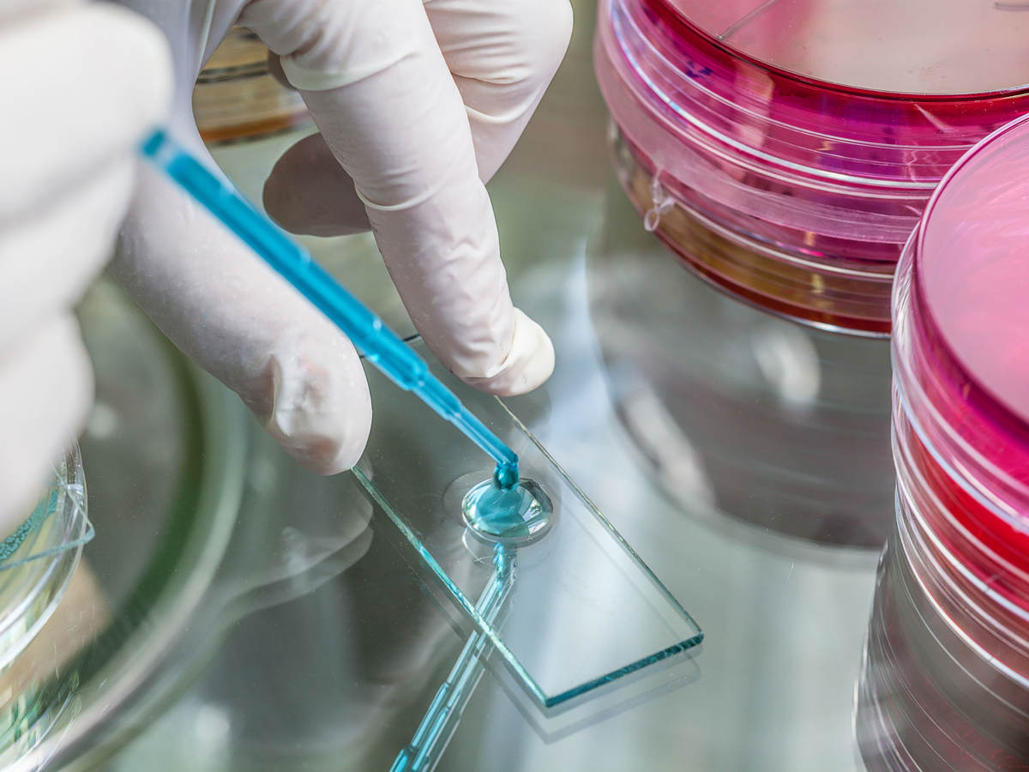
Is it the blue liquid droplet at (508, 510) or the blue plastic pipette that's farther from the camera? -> the blue liquid droplet
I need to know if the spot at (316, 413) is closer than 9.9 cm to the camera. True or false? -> false
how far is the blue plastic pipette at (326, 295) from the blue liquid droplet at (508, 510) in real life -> roughly 6.0 cm
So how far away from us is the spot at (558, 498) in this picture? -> roughly 26.0 cm
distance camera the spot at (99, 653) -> roughly 24.4 cm
